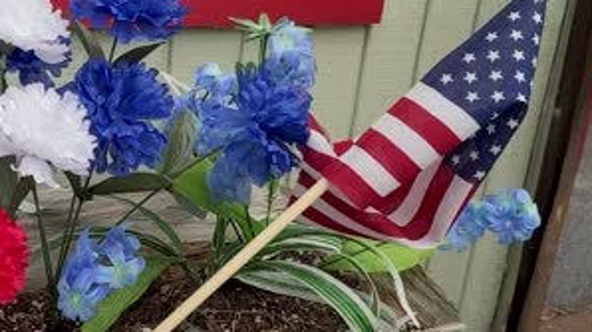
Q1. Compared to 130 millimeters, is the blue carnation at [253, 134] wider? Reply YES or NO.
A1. NO.

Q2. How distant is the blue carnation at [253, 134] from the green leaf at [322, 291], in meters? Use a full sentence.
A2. Going straight from the green leaf at [322, 291] to the blue carnation at [253, 134] covers 0.197 meters.

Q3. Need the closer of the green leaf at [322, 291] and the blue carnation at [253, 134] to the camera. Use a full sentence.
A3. In the depth comparison of the green leaf at [322, 291] and the blue carnation at [253, 134], the closer one is the blue carnation.

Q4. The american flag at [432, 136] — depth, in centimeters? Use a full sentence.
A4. The american flag at [432, 136] appears at a camera distance of 87.8 centimeters.

